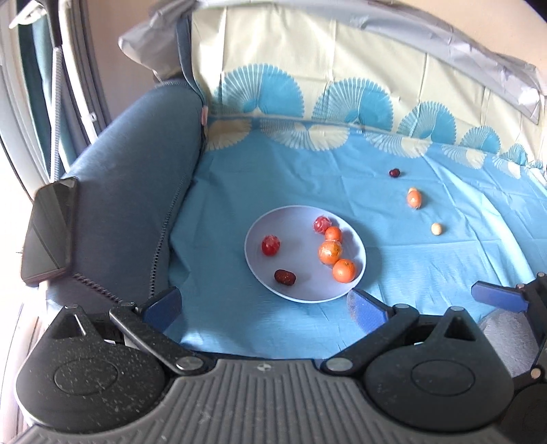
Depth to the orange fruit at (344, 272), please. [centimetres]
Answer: 37.0
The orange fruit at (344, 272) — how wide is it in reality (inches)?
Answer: 1.5
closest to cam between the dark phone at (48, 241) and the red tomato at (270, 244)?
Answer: dark phone
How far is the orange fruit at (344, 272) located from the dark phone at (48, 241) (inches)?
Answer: 15.9
